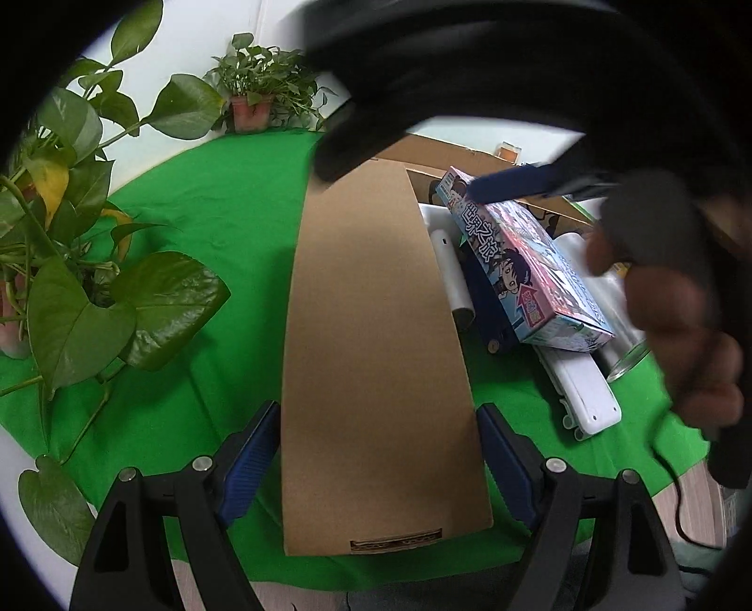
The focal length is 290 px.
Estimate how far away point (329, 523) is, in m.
0.076
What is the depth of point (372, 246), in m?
0.143
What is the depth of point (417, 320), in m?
0.122
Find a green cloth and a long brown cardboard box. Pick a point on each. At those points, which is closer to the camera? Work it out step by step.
Green cloth: at (225, 225), depth: about 25.3 cm
Long brown cardboard box: at (381, 329), depth: about 11.7 cm
Compare the depths: 11.7 < 25.3
Closer: long brown cardboard box
